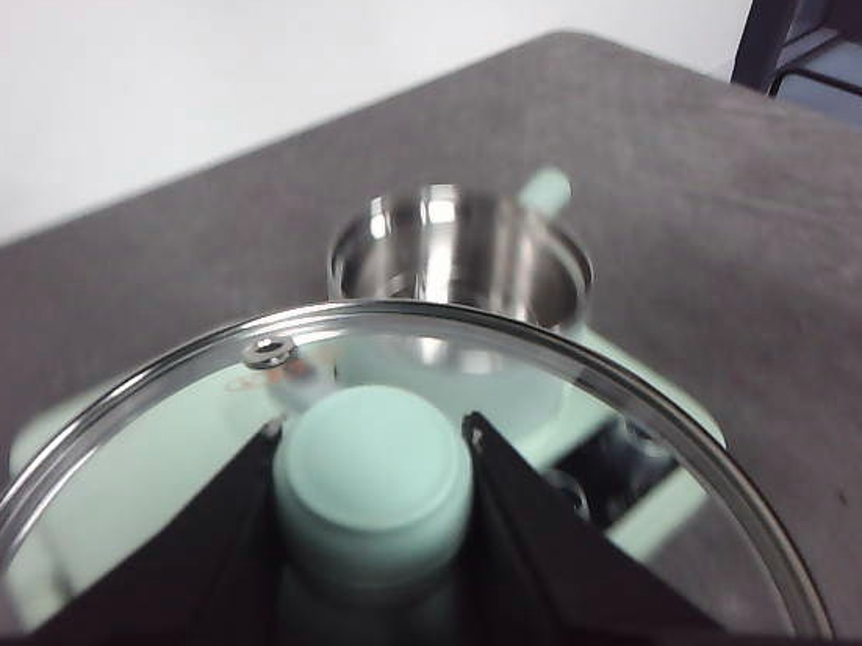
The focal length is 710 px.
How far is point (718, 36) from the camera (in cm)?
142.9
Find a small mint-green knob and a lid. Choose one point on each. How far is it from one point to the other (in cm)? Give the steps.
Small mint-green knob: at (373, 470), depth: about 10.4 cm
Lid: at (637, 462), depth: about 41.2 cm
Difference across the image: about 17.3 cm
Depth difference = 41.2 - 10.4 = 30.8 cm
Total distance = sqrt(difference across the image^2 + depth difference^2) = sqrt(17.3^2 + 30.8^2) = 35.3 cm
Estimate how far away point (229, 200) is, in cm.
71.9
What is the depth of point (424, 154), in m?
0.788
